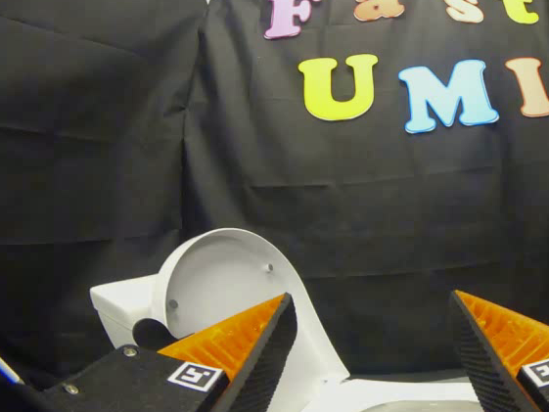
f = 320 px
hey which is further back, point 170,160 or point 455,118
Point 170,160 is the farther one.

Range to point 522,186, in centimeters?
93 centimetres, roughly.

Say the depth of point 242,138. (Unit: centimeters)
Approximately 123 centimetres.

